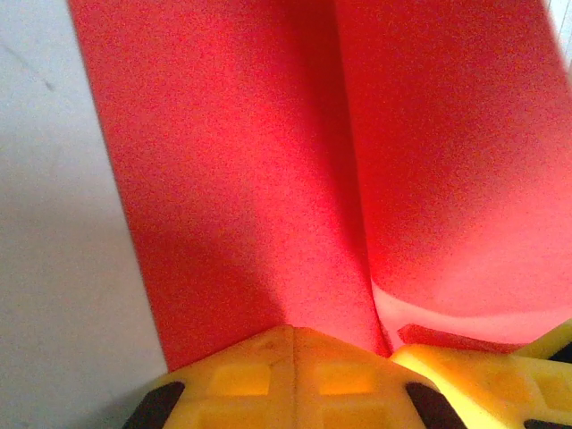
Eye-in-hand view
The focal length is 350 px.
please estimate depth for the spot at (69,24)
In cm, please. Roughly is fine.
The camera is 4 centimeters from the spot at (69,24).
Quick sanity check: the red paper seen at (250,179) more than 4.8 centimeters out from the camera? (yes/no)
Yes.
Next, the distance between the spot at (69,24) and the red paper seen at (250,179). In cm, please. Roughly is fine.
Roughly 4 centimeters.
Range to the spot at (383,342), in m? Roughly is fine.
Around 0.12 meters.
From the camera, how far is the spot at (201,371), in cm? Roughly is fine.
Close to 7 centimeters.
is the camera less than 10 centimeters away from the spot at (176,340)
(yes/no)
Yes.
